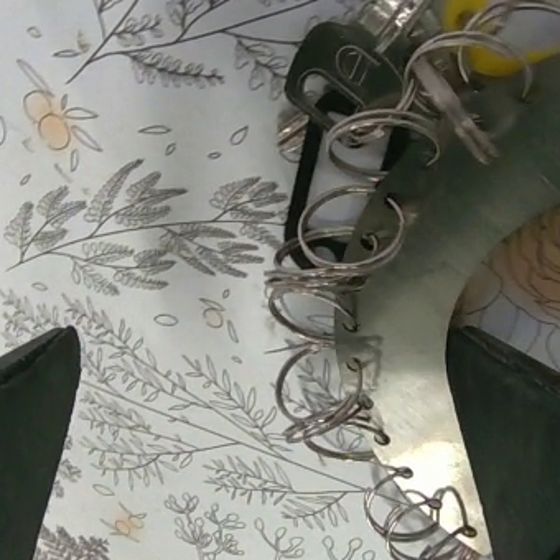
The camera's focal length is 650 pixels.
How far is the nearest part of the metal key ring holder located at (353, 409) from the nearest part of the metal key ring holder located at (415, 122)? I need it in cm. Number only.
5.0
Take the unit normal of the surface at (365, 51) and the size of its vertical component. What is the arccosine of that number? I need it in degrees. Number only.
16
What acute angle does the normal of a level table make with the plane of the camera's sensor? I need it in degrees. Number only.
54
